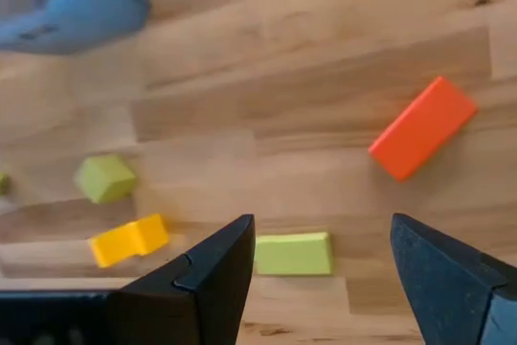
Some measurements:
What forward advance puts the fingertips level with the red bar block at pixel (437, 114)?
[A] 332 millimetres [B] 88 millimetres [C] 171 millimetres

[B]

how far ahead of the gripper tips is the yellow block at pixel (136, 239) along its axis
[A] 71 millimetres [B] 137 millimetres

[B]

Give the lateral move that would center the gripper on the red bar block at pixel (437, 114).
[A] right 72 millimetres [B] left 72 millimetres

[A]

To get the tool pointing straight at the yellow block at pixel (136, 239), which way do I go and by how much?
[A] right 152 millimetres / down 93 millimetres [B] left 152 millimetres / down 93 millimetres [C] left 152 millimetres / up 93 millimetres [D] right 152 millimetres / up 93 millimetres

[B]

Do the fingers need to come up or go down in the wrist cam's view to aim at the red bar block at pixel (437, 114)?
[A] up [B] down

[A]

